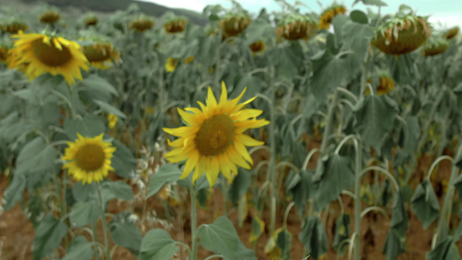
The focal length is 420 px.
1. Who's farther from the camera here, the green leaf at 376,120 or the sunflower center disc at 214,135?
the green leaf
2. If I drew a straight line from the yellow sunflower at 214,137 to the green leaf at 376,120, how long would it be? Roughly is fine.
532 mm
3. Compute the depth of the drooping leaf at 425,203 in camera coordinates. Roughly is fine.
1213 mm
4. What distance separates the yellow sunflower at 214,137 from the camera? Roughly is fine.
754 mm
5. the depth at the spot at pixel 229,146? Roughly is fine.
797 mm
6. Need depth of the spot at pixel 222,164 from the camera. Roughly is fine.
800 mm
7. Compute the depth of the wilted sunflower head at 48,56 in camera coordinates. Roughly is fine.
1035 mm
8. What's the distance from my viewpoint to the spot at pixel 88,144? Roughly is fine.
1089 mm
